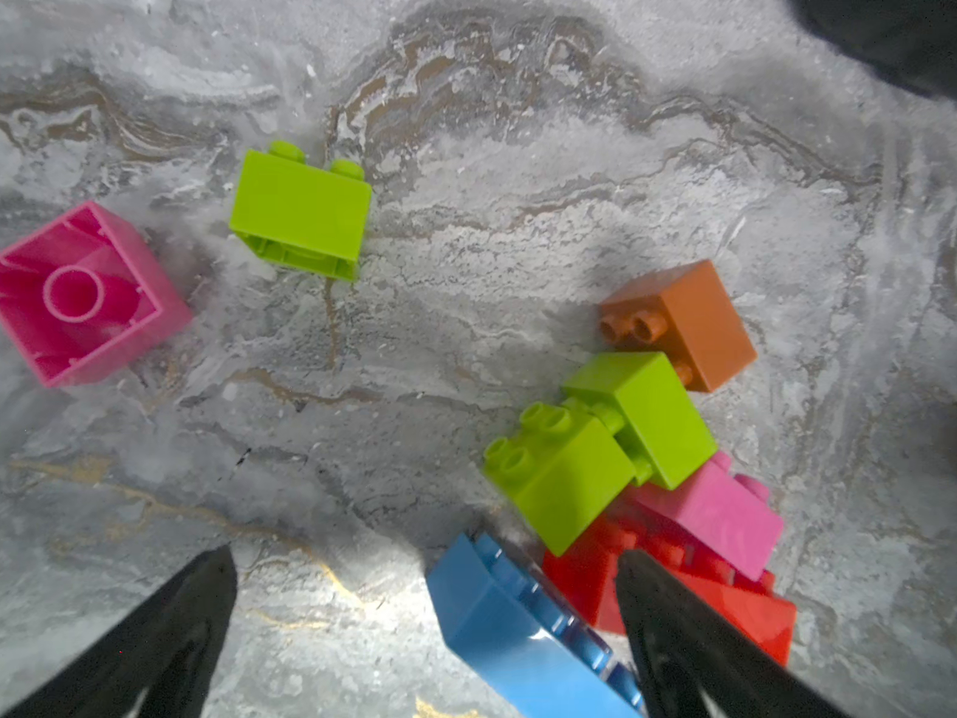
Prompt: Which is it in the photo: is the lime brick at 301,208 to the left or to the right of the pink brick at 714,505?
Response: left

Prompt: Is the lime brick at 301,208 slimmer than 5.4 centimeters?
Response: Yes.

